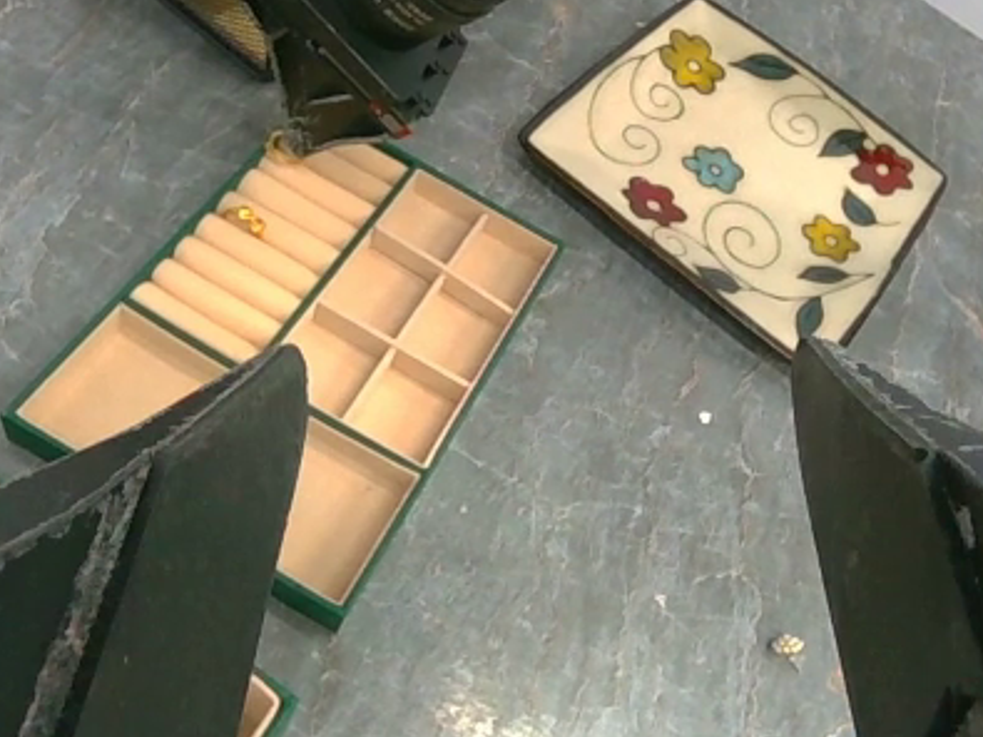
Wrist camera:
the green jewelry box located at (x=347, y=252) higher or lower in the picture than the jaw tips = Higher.
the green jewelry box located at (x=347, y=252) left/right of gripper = Left.
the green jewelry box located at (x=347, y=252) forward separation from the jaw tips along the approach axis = 21.3 centimetres.
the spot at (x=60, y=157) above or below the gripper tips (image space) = Above.
